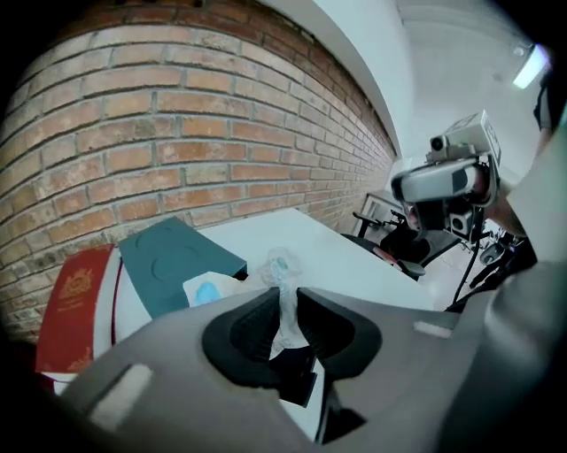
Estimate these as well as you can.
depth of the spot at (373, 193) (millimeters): 1435
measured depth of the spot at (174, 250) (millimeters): 189
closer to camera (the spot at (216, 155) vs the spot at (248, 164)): spot at (216, 155)
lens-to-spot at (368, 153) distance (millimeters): 967
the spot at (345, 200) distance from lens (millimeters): 1033
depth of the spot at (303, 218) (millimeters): 537
